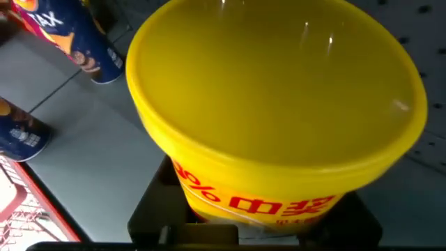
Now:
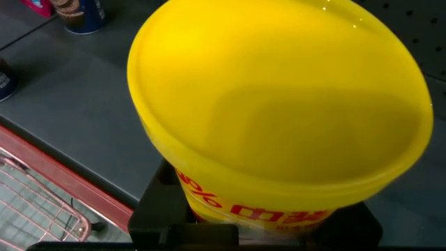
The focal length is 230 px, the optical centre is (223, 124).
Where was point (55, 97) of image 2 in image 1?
[72, 153]
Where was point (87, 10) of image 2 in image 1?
[103, 65]
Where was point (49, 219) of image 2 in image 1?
hidden
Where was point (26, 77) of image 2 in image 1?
[55, 131]
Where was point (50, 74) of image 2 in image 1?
[73, 127]
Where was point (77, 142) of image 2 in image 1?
[81, 202]
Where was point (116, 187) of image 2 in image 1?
out of view
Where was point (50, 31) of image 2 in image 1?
[80, 80]
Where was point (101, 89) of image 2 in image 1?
[109, 145]
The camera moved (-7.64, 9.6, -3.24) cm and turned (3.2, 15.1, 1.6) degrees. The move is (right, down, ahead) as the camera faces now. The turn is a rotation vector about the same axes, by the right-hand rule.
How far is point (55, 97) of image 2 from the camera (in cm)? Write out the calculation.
In image 1: (72, 153)
Lens distortion: small
With the camera's turn undone = (72, 153) rotated by (-3.2, -15.1, -1.6) degrees = (-37, 182)
Shift in x = -37 - 55 = -92 px
Pixels from centre = -37 - 223 = -260 px
Depth = (focal length * move right - pixels from centre * move ahead) / shift = (230 * (-7.64) - (-260) * (-3.24)) / (-92) = (-1757.2 - 842.4) / (-92) = -2599.6 / (-92) = 28.3 cm
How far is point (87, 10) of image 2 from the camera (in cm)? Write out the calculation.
In image 1: (103, 65)
Lens distortion: small
With the camera's turn undone = (103, 65) rotated by (-3.2, -15.1, -1.6) degrees = (12, 73)
Shift in x = 12 - 87 = -75 px
Pixels from centre = 12 - 223 = -211 px
Depth = (focal length * move right - pixels from centre * move ahead) / shift = (230 * (-7.64) - (-211) * (-3.24)) / (-75) = (-1757.2 - 683.64) / (-75) = -2440.84 / (-75) = 32.5 cm
